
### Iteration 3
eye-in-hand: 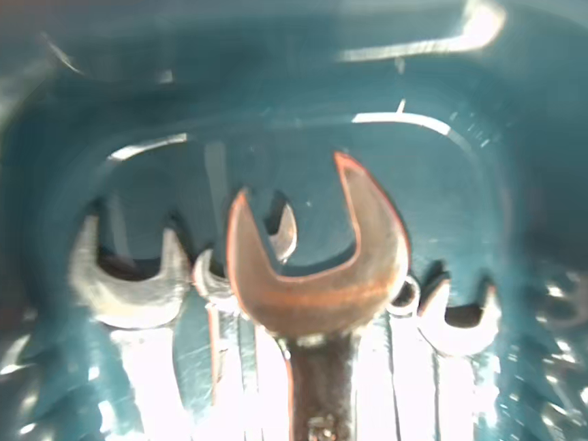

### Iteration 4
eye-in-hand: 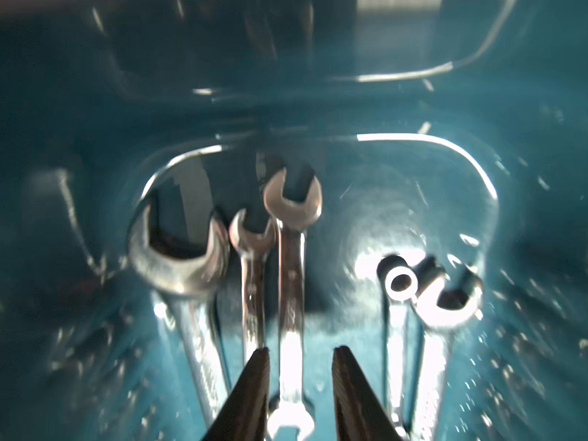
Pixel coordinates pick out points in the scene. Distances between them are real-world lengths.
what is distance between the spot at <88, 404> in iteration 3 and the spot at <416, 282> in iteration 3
Approximately 0.109 meters.

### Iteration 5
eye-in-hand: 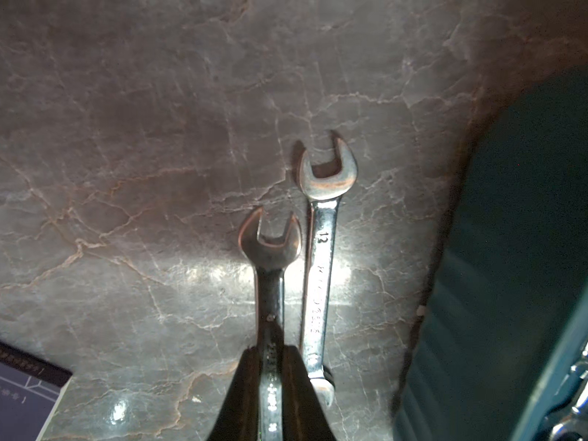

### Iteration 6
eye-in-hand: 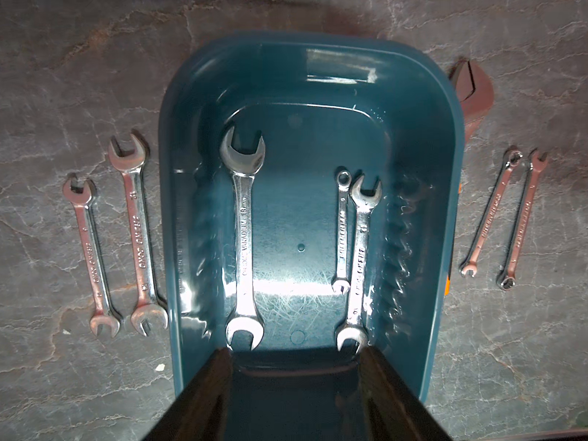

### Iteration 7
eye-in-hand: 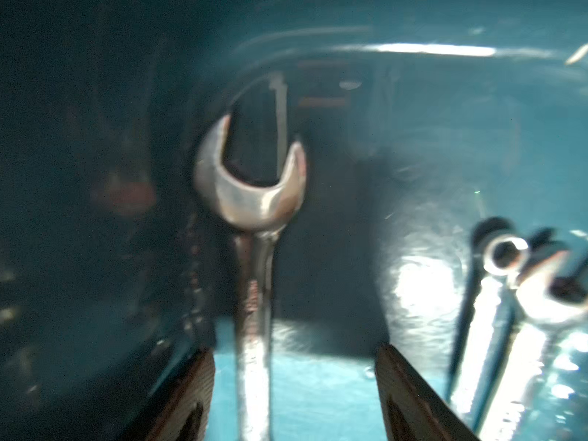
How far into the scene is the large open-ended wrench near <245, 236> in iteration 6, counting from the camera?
Its depth is about 0.198 meters.

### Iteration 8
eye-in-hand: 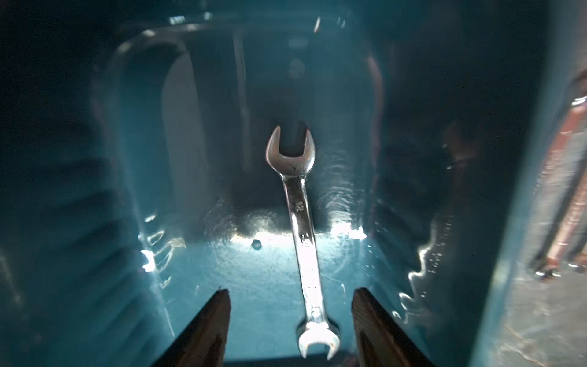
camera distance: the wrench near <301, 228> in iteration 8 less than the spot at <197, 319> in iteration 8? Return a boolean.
false
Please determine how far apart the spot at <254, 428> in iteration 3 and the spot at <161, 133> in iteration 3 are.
0.093 meters or so.
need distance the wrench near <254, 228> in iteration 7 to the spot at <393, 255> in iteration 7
About 0.046 meters, straight-line.
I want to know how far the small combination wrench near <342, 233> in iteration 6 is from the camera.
The small combination wrench near <342, 233> in iteration 6 sits about 0.205 meters away.
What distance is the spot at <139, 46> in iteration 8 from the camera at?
The depth is 0.093 meters.
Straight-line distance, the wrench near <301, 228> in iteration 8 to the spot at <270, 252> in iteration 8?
Best guess: 0.024 meters.
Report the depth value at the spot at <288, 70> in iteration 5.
0.102 meters.
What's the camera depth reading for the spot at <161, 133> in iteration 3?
0.136 meters from the camera.
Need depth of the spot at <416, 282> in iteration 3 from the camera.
0.142 meters or so.
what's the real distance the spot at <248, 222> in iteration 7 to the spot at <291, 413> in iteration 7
0.084 meters or so.
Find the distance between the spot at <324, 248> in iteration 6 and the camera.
Maybe 0.209 meters.
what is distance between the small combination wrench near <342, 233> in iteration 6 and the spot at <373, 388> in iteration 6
It comes to 0.133 meters.
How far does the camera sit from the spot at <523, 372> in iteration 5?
The spot at <523, 372> in iteration 5 sits about 0.080 meters away.
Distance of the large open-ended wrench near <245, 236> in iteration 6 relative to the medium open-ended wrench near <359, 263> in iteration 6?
About 0.098 meters.
